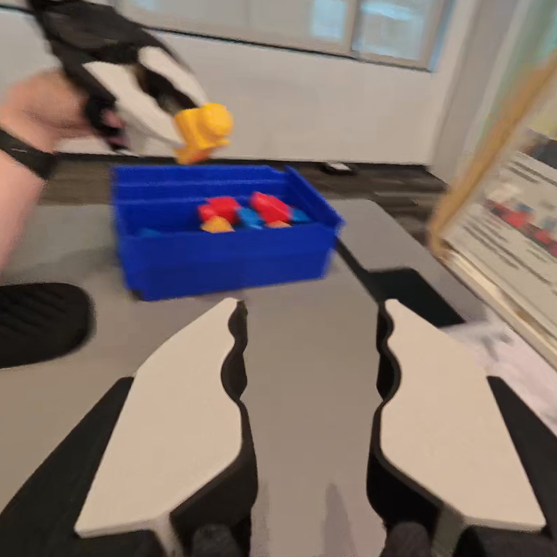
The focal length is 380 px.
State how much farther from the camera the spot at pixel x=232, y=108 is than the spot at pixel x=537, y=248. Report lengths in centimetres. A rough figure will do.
253
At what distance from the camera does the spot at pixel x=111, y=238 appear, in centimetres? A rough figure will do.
65
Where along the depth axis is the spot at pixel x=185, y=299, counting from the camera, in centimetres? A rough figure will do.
54
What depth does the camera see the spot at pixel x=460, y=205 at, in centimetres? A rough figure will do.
44
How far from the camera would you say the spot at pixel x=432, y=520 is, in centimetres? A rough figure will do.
6
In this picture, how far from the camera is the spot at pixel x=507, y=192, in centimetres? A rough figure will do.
39
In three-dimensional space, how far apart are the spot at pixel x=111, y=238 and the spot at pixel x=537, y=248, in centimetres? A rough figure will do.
59
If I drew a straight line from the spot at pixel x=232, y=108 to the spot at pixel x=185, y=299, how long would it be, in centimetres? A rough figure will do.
262
